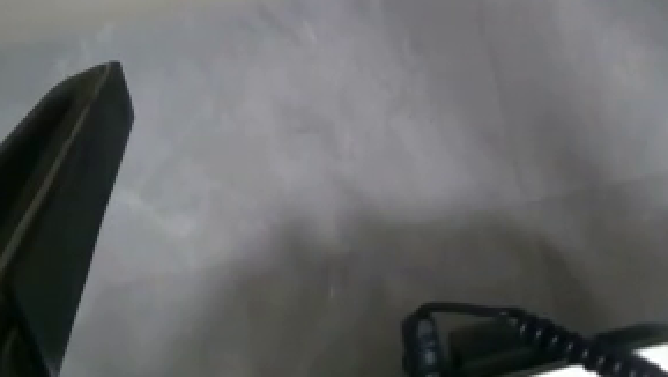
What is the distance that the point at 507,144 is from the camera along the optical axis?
2.349 feet

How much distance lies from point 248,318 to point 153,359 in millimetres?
92

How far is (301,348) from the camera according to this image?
2.312ft

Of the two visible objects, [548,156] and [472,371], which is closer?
[472,371]

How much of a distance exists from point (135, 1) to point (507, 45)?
35.5 centimetres

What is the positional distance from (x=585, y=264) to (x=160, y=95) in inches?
16.94

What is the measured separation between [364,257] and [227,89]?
203 mm

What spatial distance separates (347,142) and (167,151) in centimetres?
16.8

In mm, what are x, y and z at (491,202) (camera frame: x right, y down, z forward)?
(149, 12, 713)

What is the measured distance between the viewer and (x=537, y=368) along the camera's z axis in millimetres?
475

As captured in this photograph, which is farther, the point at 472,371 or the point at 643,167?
the point at 643,167

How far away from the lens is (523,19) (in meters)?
0.722

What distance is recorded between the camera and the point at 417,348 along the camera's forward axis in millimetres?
502

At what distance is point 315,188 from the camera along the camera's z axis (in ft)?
2.323

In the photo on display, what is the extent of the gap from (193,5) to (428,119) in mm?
247

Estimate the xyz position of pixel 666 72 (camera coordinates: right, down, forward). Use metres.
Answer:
(0.328, -0.114, 0.723)

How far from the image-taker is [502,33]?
0.721 meters

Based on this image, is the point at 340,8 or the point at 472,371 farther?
the point at 340,8

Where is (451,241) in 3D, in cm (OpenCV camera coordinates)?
(11.0, 4.8, 71.0)

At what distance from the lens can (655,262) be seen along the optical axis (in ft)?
2.349

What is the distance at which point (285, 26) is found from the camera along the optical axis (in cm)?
71.3
